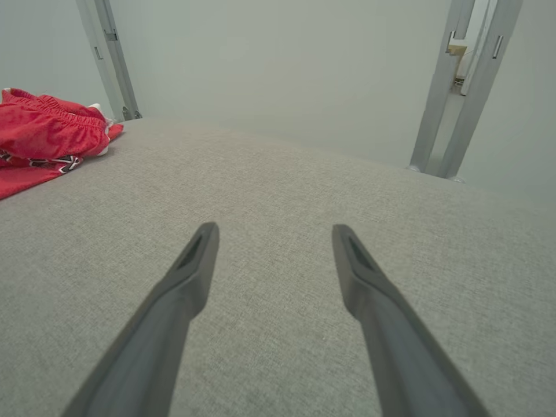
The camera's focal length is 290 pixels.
Looking through the camera, point <22, 282> is about 22.1 cm away.
Point <25, 225> has a depth from the camera of 27.8 cm.
Measured from the camera, point <161, 65> sits behind point <102, 295> by 67.6 cm.
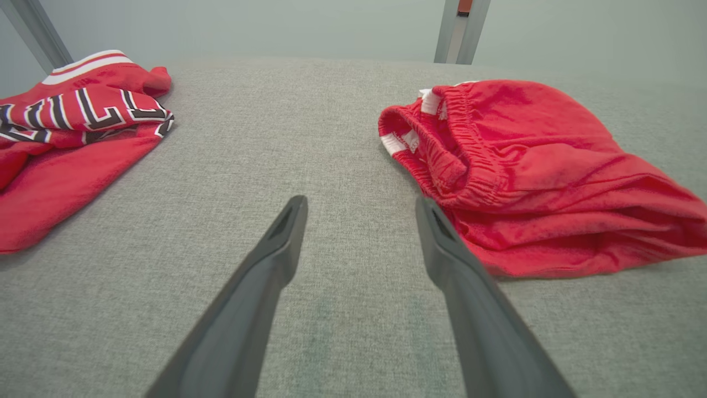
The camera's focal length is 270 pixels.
Looking through the camera, point <77, 242> is about 16.4 cm away.
Point <578, 189> has a depth from the camera of 15.1 cm.
Measured from the camera, point <648, 24> sits behind point <412, 255> by 42.7 cm.
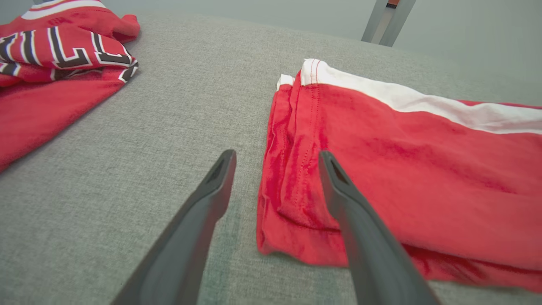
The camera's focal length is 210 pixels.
Looking through the camera, point <181, 42> is about 25.4 cm away.
Point <204, 141> has a depth from the camera of 15.6 cm.
Measured from the camera, point <87, 143> sits behind point <317, 257> by 3.2 cm.
